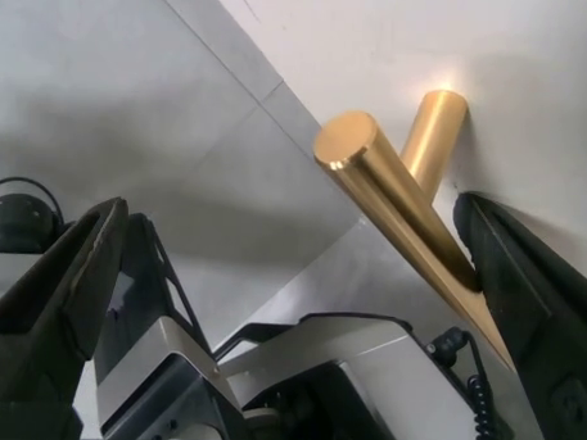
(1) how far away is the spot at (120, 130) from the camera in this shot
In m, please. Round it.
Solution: about 0.60 m
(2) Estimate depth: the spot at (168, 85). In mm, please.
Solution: about 590 mm
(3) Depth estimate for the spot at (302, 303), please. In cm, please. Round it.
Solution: about 95 cm
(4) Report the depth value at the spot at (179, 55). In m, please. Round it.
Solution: about 0.57 m
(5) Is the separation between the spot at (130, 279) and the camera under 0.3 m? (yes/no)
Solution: no
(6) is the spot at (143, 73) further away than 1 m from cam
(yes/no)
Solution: no
